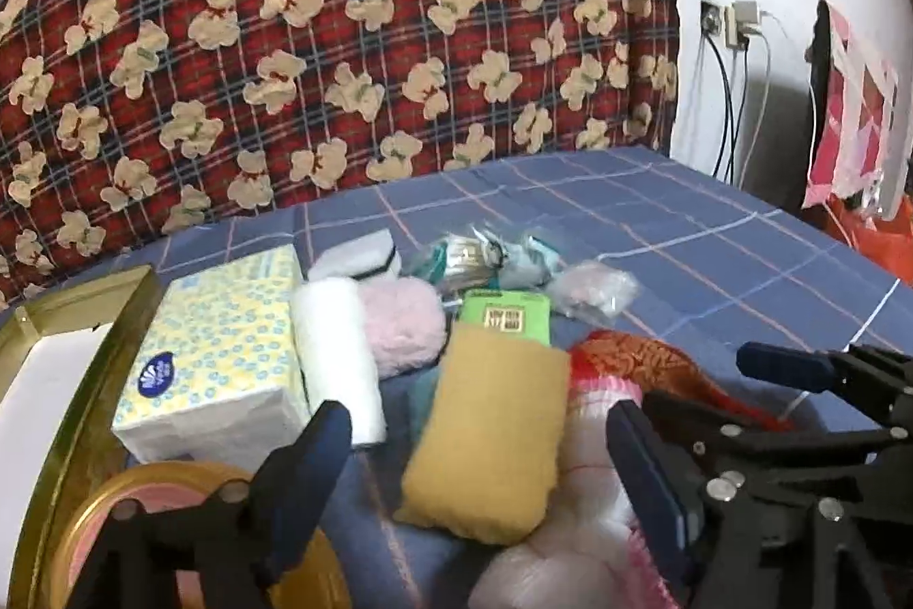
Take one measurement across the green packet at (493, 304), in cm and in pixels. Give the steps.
Real size: about 5.0 cm
Endpoints: (463, 296), (549, 321)
Size in the image = sqrt((549 - 463)^2 + (321 - 296)^2) = 90 px
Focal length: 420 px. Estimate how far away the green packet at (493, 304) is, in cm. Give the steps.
Distance = focal length * real size / size in the image = 420 * 5.0 / 90 = 23.3 cm
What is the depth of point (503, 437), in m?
0.112
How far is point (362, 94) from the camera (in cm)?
44.8
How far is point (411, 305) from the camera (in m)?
0.225
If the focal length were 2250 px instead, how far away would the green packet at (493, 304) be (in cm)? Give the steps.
Distance = focal length * real size / size in the image = 2250 * 5.0 / 90 = 125.0 cm
